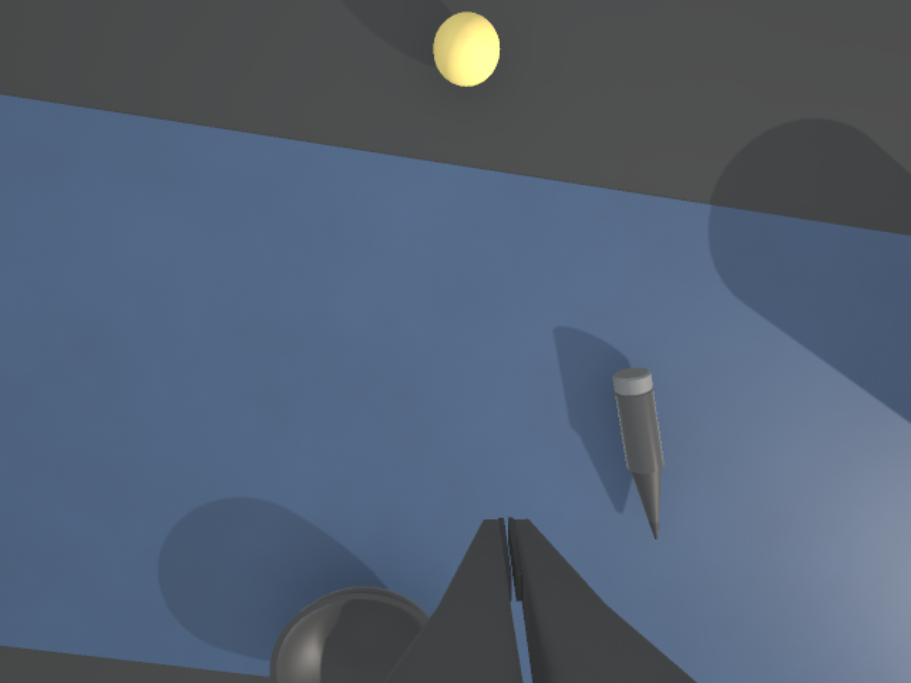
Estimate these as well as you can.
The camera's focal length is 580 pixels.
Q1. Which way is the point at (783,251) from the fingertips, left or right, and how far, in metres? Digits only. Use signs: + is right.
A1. 0.132

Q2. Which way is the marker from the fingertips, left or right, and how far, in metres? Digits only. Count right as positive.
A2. 0.068

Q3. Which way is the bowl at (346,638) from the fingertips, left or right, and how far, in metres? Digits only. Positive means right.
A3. -0.072

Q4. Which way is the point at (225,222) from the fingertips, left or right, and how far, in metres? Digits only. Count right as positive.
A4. -0.117

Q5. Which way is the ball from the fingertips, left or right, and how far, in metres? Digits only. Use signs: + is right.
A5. -0.011

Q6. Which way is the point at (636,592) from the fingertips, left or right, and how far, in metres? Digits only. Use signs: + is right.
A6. 0.077

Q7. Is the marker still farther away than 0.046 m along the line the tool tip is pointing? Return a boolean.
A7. true

